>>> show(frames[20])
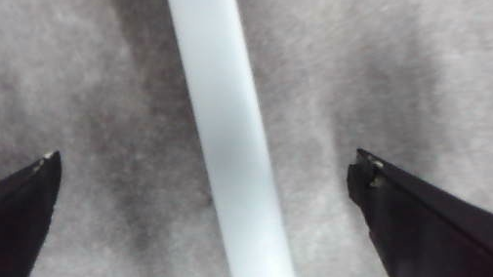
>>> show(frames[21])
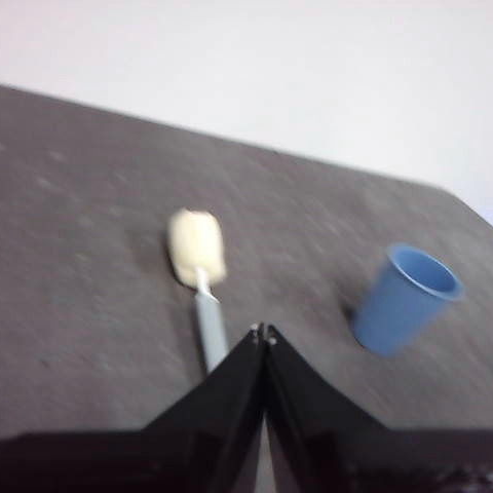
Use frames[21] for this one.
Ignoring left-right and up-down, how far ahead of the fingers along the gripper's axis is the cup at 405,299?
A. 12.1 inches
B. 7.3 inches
A.
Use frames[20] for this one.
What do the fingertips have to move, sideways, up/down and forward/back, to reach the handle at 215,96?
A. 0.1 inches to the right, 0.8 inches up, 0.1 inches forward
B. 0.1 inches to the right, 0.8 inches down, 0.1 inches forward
A.
